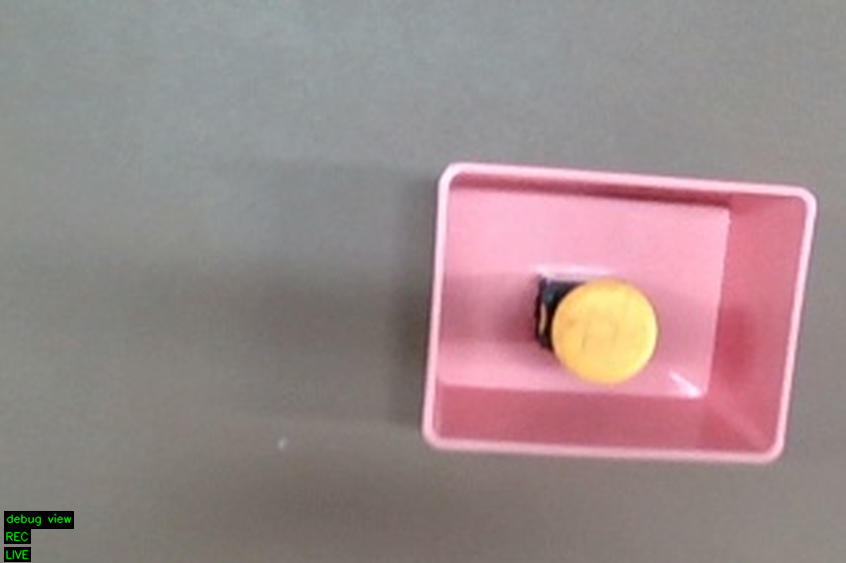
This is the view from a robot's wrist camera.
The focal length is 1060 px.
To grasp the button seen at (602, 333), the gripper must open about 39mm.
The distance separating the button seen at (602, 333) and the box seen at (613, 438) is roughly 59mm.
